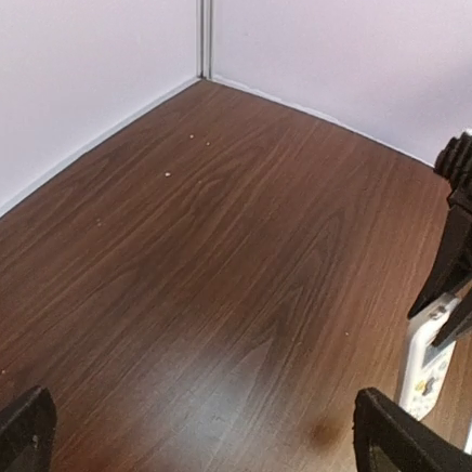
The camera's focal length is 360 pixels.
Q: Is the remote control at (x=424, y=362) on the gripper's right or left side?
A: Going by the photo, right.
